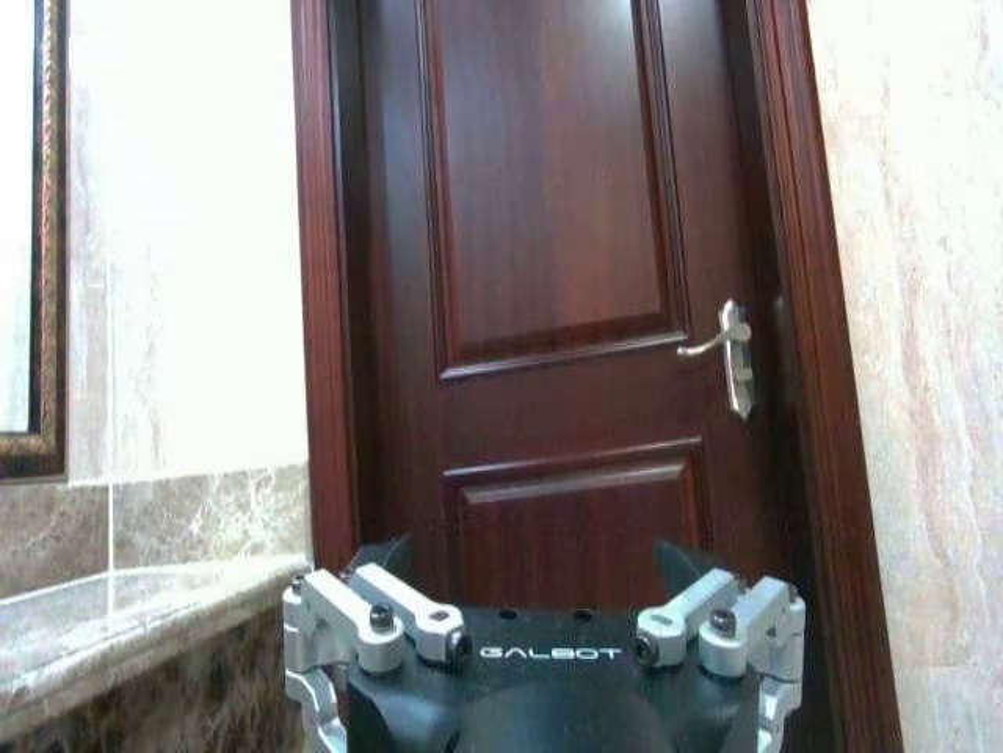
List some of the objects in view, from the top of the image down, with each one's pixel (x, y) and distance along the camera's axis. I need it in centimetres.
- framed mirror: [32, 32], 87.5 cm
- dark red wooden door: [557, 207], 95.2 cm

